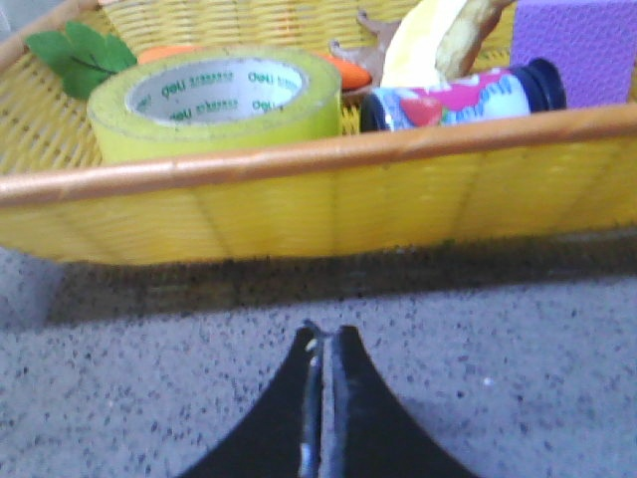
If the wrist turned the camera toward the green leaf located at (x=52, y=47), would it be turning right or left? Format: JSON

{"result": "left"}

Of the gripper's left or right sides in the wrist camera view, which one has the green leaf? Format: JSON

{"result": "left"}

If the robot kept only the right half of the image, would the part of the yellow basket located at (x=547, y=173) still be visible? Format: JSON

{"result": "yes"}

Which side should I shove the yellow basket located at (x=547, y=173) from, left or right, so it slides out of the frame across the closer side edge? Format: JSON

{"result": "left"}

